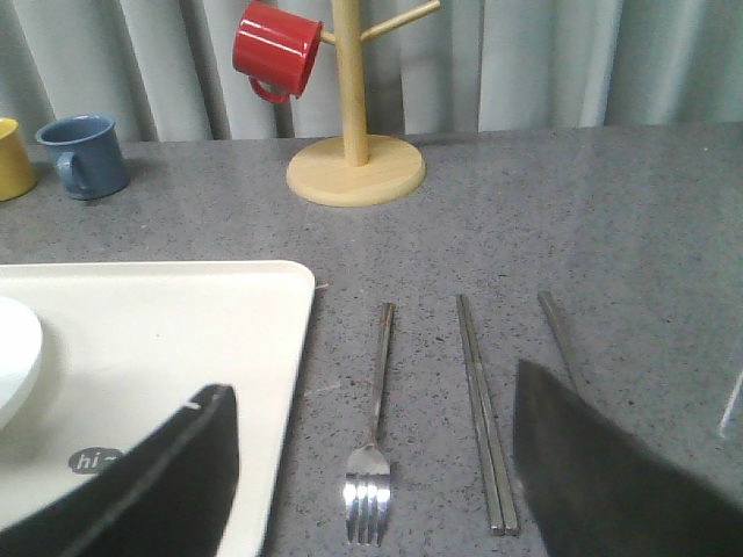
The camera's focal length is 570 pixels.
the tray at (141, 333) approach-axis distance ahead of gripper ... 282 mm
the tray left-right relation to gripper ... Left
